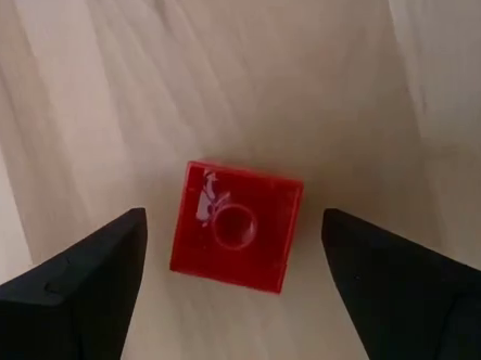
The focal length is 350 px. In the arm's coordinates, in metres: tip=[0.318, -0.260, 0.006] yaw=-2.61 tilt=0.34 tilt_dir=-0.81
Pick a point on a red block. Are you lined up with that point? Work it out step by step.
Red block: at (237, 228)
Spot straight below the gripper: (233, 229)
Error right in the picture: about 0.002 m
Error up in the picture: about 0.003 m
Picture right, in the arm's axes = (cos(yaw), sin(yaw)) = (cos(-2.61), sin(-2.61)) = (-0.862, -0.507)
Picture up, in the arm's axes = (-sin(yaw), cos(yaw)) = (0.507, -0.862)
Move = error right * picture right + error up * picture up = 0.002 * (-0.862, -0.507) + 0.003 * (0.507, -0.862) = (0.000, -0.004) m
New position = tip + move = (0.318, -0.260) + (0.000, -0.004) = (0.318, -0.264) m
Length of the move = sqrt(0.000^2 + (-0.004)^2) = 0.004 m
Lined up (within 0.02 m)? 0.004 < 0.02, so yes
